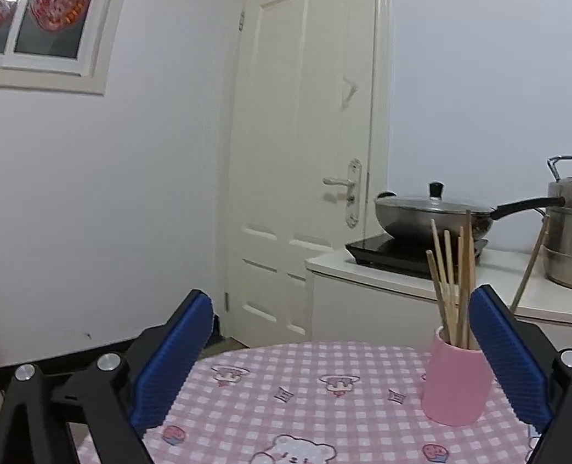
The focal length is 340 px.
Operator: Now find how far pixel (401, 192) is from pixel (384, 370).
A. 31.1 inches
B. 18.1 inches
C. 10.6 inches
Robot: A
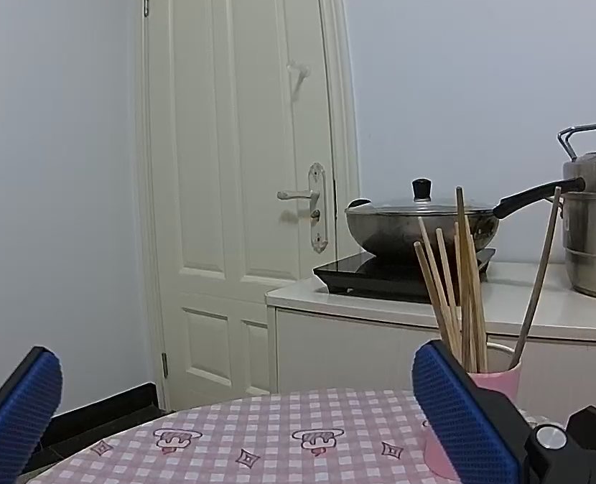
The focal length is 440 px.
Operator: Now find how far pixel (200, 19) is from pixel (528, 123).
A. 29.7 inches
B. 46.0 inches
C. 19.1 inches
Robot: B
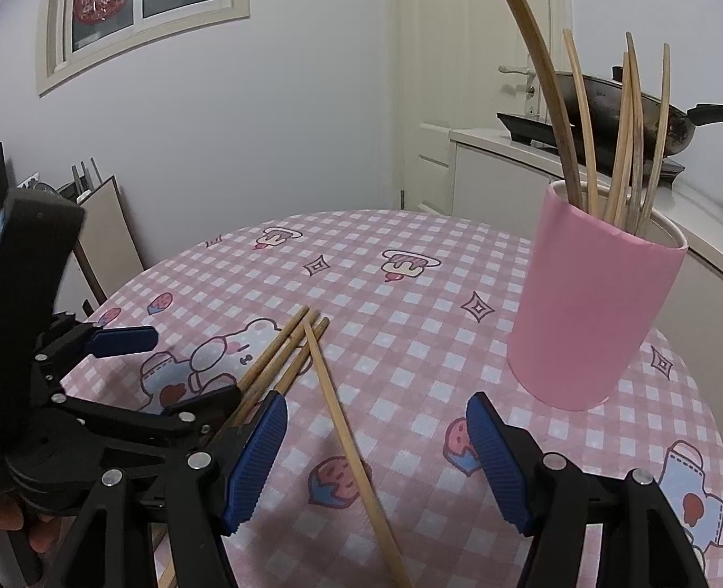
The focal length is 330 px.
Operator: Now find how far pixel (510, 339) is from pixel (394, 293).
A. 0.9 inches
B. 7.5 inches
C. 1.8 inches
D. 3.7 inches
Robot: D
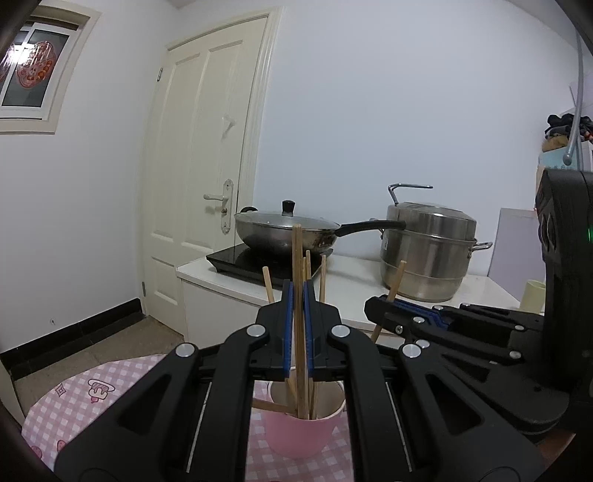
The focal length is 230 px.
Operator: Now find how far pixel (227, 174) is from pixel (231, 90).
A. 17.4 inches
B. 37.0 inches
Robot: A
